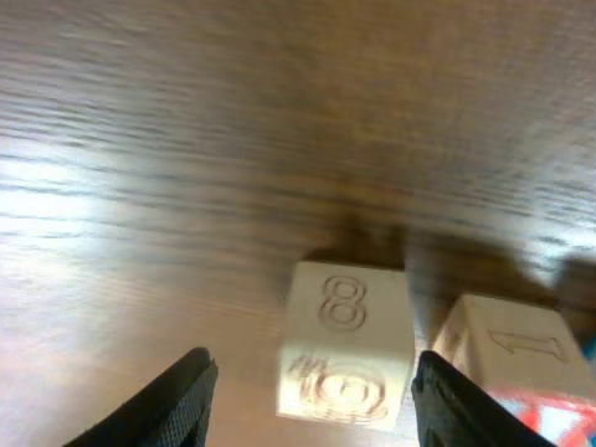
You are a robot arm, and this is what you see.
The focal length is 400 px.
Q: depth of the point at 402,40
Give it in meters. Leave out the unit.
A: 0.078
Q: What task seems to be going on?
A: The gripper seems to be picking up or placing a small numbered block.
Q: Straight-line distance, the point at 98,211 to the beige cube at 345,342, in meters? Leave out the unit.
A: 0.077
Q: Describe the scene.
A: Two dark gripper fingers reach in from the bottom of the view, above a brown, wood-like surface with light reflecting off it. A pale block marked with an 8 sits between the fingers, and another block with a red-and-white front is to its right. The image is somewhat blurry.
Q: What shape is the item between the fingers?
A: It is a roughly cube-shaped block.
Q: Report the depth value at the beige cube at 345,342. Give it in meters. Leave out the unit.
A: 0.090
